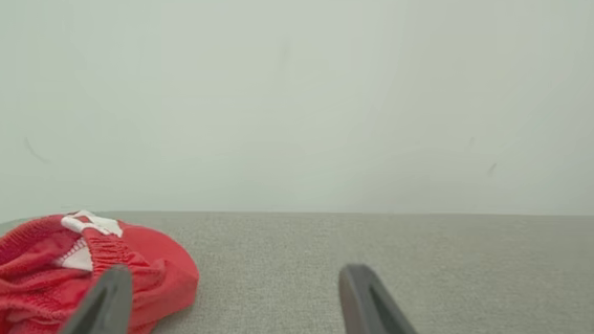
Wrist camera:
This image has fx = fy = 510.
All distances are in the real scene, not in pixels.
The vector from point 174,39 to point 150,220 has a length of 24.2 cm.
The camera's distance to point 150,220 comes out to 47.3 cm.
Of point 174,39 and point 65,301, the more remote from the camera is point 174,39.
